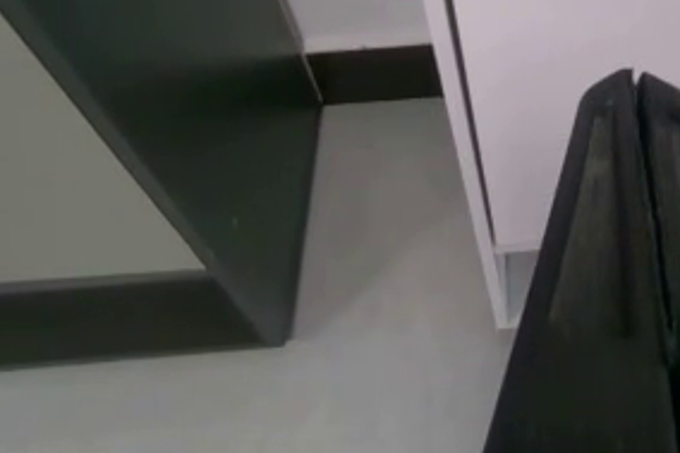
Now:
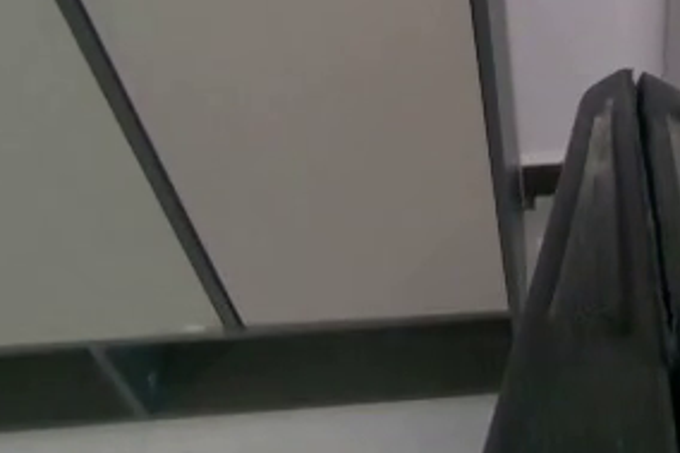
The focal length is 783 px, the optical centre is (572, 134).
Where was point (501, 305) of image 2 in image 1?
[192, 264]
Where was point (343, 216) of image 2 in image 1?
out of view
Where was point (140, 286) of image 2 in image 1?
out of view
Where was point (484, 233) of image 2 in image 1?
[115, 183]
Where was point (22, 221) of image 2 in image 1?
out of view
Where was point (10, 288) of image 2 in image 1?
out of view
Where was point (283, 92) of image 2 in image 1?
out of view
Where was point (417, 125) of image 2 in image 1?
out of view
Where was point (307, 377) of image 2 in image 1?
out of view
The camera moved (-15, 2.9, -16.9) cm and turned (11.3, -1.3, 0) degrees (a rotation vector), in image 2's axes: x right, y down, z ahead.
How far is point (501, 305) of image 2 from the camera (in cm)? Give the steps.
In image 1: (192, 264)
Lens distortion: small
With the camera's turn undone = (192, 264) rotated by (-11.3, 1.3, 0) degrees = (194, 428)
Parallax in x = 194 − 501 = -307 px
Pixels from centre = 194 − 572 = -378 px
Depth = (focal length × move right − pixels from centre × move ahead) / parallax = (783 × (-15) − (-378) × (-16.9)) / (-307) = (-11745 − 6388.2) / (-307) = -18133.2 / (-307) = 59.1 cm
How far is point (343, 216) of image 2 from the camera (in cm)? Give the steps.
In image 1: out of view, so can't triangulate
Depth ≈ 50.9 cm
